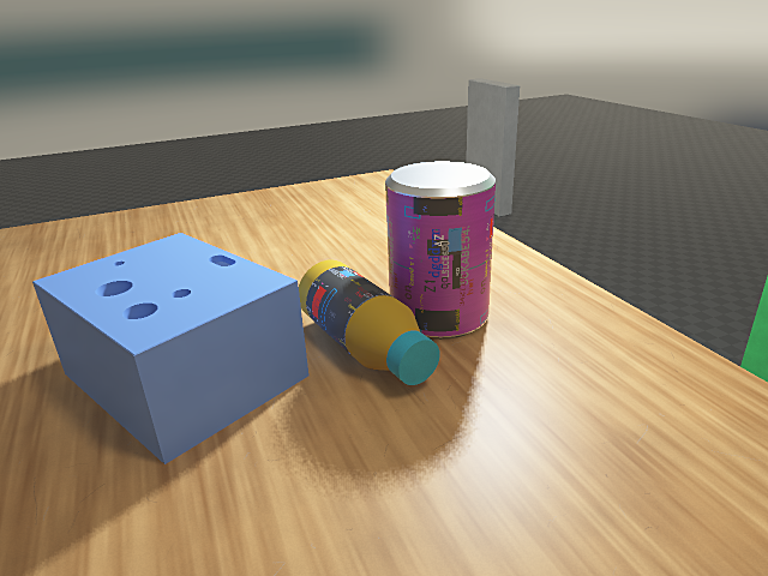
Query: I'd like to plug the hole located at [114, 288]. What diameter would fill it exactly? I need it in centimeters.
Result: 2.1
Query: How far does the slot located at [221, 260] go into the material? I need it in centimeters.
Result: 0.5
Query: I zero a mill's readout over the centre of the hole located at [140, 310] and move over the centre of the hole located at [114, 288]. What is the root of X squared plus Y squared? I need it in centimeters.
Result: 4.0
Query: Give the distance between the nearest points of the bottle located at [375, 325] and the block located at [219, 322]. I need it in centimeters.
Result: 2.3
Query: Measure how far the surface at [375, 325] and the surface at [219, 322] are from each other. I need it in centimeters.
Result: 9.3
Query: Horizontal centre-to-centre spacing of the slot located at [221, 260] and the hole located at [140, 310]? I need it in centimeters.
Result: 7.0
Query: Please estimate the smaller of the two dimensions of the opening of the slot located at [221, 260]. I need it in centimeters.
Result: 1.1
